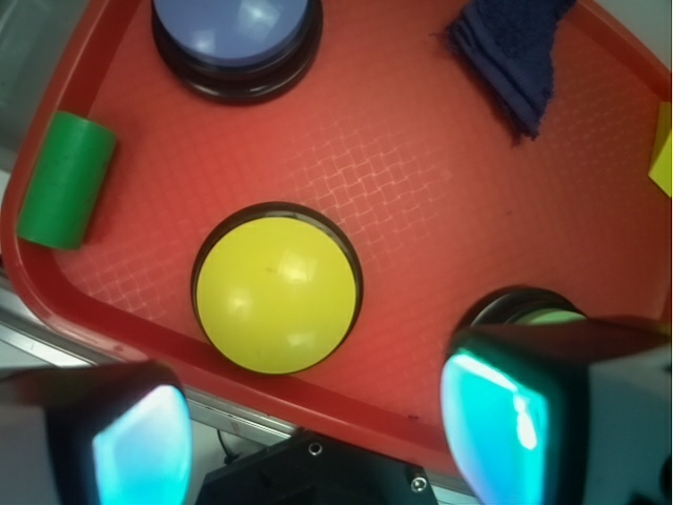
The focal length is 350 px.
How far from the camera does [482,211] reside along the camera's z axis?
7.54 inches

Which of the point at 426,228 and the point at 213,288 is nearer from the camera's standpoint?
the point at 213,288

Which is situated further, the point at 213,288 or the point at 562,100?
the point at 562,100

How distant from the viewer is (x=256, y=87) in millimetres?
166

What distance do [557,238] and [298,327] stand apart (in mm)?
163

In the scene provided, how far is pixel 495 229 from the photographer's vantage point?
193 mm

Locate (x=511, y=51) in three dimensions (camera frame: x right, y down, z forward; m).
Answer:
(0.102, -0.110, 0.175)

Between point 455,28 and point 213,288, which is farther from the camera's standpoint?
point 455,28

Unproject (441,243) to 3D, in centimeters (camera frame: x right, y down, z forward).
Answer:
(6.7, -0.8, 19.0)

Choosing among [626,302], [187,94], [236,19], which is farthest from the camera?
[626,302]

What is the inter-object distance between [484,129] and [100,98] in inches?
8.08

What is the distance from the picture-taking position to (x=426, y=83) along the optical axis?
185mm

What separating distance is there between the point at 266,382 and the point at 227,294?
0.195 feet

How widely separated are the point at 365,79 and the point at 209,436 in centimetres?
21.1

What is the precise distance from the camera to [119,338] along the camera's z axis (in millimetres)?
165

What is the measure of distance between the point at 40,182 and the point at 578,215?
28.4 cm

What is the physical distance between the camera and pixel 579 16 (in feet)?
0.62

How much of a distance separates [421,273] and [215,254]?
4.29 inches

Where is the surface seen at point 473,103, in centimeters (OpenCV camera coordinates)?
(8.6, -8.6, 18.8)

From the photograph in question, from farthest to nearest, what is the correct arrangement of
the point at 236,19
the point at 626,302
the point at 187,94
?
the point at 626,302, the point at 187,94, the point at 236,19

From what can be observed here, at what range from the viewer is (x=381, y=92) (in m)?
0.18

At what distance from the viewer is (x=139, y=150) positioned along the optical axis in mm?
172

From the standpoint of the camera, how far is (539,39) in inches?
6.94
